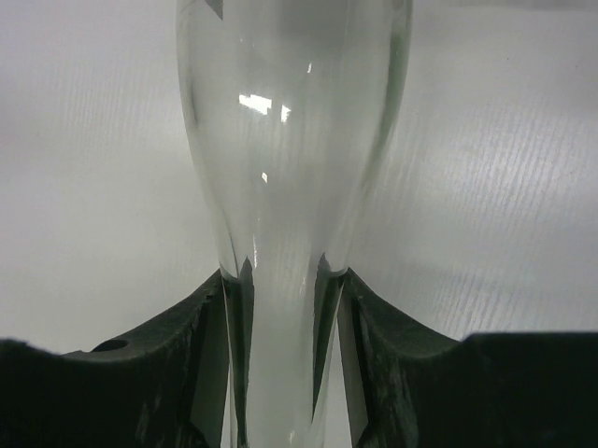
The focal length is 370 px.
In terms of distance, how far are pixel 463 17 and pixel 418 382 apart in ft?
0.618

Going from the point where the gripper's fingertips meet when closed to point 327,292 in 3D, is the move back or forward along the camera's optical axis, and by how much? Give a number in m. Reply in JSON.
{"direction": "forward", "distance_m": 0.054}

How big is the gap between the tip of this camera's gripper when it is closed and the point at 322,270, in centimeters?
5.8

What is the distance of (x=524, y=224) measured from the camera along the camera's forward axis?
0.179 metres

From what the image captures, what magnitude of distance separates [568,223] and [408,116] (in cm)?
9.3

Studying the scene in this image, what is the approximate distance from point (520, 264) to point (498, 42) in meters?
0.109

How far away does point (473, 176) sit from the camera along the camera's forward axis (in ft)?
0.599

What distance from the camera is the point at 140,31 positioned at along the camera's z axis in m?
0.220

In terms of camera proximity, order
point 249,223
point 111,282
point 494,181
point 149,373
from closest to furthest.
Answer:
point 149,373 → point 494,181 → point 249,223 → point 111,282

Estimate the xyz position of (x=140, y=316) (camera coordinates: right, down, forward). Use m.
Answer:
(-0.107, 0.060, 0.242)

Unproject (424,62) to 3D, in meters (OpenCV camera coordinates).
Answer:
(0.062, -0.082, 0.183)

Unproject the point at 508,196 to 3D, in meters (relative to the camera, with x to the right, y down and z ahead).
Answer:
(0.102, -0.015, 0.180)

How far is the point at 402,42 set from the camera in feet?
0.600

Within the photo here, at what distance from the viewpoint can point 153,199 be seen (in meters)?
0.230

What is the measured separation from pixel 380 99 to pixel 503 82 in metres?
0.058

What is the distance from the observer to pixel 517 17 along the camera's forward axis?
0.171 meters

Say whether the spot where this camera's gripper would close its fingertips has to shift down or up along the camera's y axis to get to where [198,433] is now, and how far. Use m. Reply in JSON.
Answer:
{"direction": "down", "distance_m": 0.033}

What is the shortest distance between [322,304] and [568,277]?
123 mm

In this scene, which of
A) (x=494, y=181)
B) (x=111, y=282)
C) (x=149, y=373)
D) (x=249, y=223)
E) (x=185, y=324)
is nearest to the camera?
(x=149, y=373)

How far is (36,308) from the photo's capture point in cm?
26.4

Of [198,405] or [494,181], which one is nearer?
[198,405]

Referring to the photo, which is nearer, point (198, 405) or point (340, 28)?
point (198, 405)

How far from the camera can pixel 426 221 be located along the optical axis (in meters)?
0.190

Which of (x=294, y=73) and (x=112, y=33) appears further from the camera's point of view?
(x=112, y=33)

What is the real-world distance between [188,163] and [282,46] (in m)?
0.087

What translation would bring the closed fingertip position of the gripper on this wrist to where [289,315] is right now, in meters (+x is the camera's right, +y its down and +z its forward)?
(-0.001, 0.032, 0.062)

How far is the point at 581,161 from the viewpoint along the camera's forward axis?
17.0 cm
